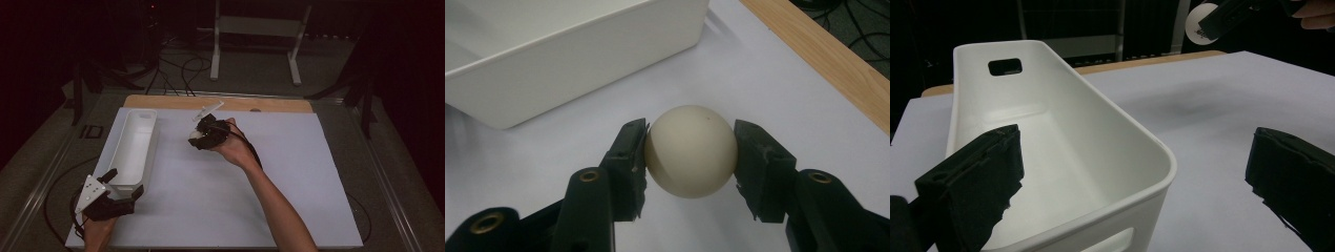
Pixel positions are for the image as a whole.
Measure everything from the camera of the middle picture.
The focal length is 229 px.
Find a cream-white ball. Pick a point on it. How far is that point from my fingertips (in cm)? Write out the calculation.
Where the fingertips would meet: at (685, 139), depth ≈ 11.2 cm
Cream-white ball: at (689, 151), depth ≈ 8.1 cm
Forward = object depth - fingertip depth = 8.1 - 11.2 = -3.1 cm
Right of the fingertips ≈ -0.1 cm
Down from the fingertips ≈ 0.3 cm
Distance = sqrt(forward^2 + right^2 + down^2) = sqrt((-3.1)^2 + (-0.1)^2 + 0.3^2) = 3.1 cm
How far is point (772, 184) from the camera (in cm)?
7.2
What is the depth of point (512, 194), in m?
0.215
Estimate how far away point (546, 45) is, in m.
0.181
